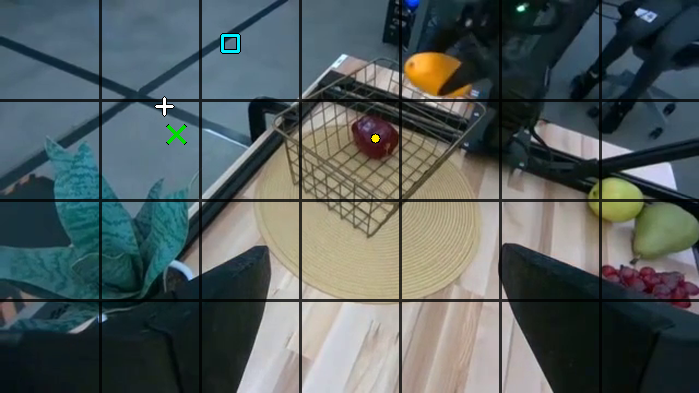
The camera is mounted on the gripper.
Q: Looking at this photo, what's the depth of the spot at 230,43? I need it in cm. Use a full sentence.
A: From the viewpoint of this photo, the spot at 230,43 is 260.5 cm away.
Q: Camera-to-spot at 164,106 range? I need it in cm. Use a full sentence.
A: Judging by eye, the spot at 164,106 is 206.6 cm from the camera.
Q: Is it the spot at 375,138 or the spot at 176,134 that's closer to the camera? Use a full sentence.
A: Of the two, the spot at 375,138 and the spot at 176,134, the one nearest the camera is the spot at 375,138.
